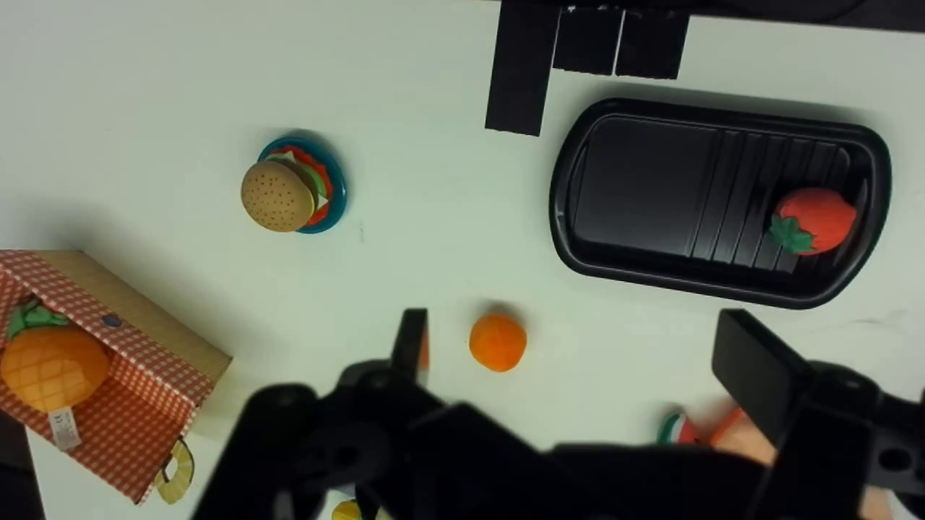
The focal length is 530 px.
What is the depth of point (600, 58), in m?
0.44
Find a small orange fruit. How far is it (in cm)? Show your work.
Pixel: (498, 342)
Edges: (472, 329), (522, 354)
Span in pixels = √((522 − 472)² + (354 − 329)²) = 56 px
Physical span ≈ 5.4 cm
Distance = focal length × physical span ÷ span in pixels = 530 × 5.4 ÷ 56 = 51.1 cm
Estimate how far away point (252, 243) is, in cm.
57.2
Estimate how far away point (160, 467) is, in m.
0.59
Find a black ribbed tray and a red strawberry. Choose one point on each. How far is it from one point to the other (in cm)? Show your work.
Black ribbed tray: at (643, 188), depth ≈ 46.8 cm
Red strawberry: at (816, 219), depth ≈ 40.3 cm
Gap in the image plane ≈ 11.5 cm
Depth gap = 46.8 − 40.3 = 6.5 cm
Distance = √(gap in the image plane² + depth gap²) = √(11.5² + 6.5²) = 13.2 cm
